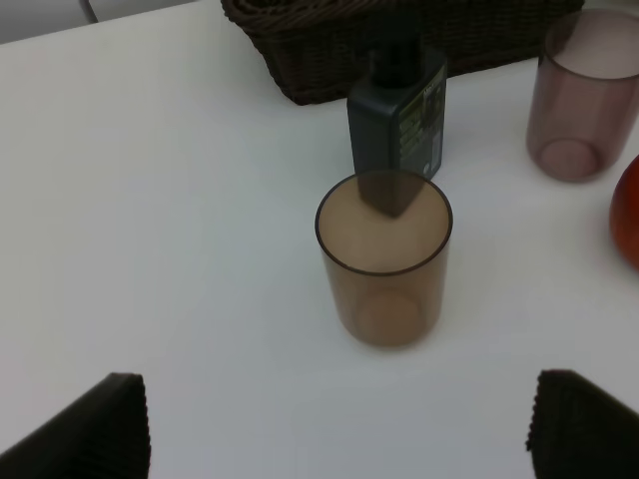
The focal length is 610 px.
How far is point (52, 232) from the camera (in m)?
0.475
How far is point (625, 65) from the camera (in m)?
0.403
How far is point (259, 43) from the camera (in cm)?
46.9
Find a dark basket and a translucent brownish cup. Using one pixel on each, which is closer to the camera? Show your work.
Dark basket: pixel (305, 39), depth: about 46.0 cm
Translucent brownish cup: pixel (382, 222), depth: about 36.7 cm
Depths: 36.7 < 46.0
Closer: translucent brownish cup
